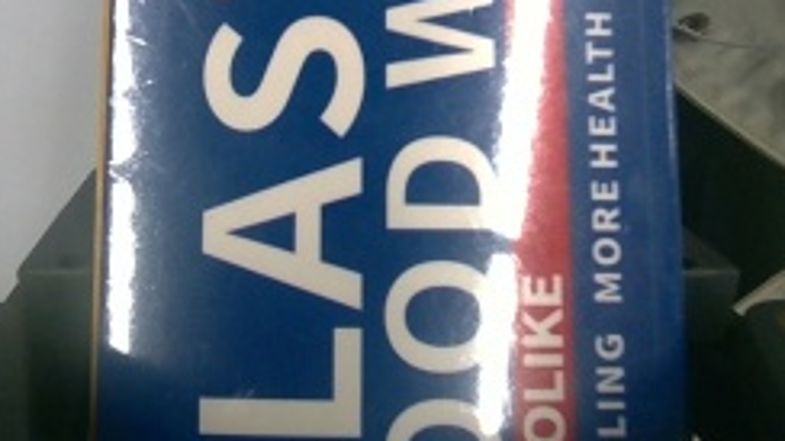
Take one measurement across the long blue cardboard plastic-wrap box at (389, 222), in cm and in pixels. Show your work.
Real size ~ 6.0 cm
Edge pixels: (104, 222), (677, 222)
Size in pixels = 677 - 104 = 573 px
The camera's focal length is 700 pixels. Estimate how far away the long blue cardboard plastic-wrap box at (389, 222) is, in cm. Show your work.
Depth = focal length * real size / size in pixels = 700 * 6.0 / 573 = 7.3 cm
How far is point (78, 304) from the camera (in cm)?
8.0
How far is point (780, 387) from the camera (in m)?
0.065
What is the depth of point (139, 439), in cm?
7.2
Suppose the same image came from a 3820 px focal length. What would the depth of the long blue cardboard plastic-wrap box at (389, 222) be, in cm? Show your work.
Depth = focal length * real size / size in pixels = 3820 * 6.0 / 573 = 40.0 cm
